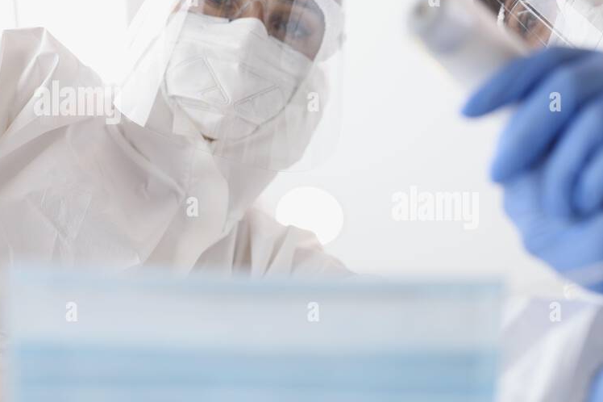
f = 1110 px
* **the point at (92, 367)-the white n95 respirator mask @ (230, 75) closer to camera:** the point at (92, 367)
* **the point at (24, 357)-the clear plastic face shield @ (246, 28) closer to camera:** the point at (24, 357)
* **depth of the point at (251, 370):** 66.3 centimeters
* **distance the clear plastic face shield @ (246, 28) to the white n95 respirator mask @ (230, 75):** 5.0 centimeters
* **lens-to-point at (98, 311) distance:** 65.6 centimeters
